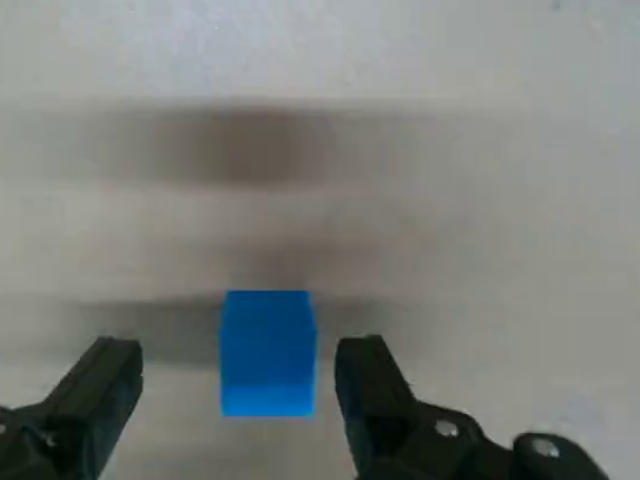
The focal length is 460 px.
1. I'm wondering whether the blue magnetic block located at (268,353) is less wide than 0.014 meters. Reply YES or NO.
NO
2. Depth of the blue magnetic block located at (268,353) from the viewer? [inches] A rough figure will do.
6 inches
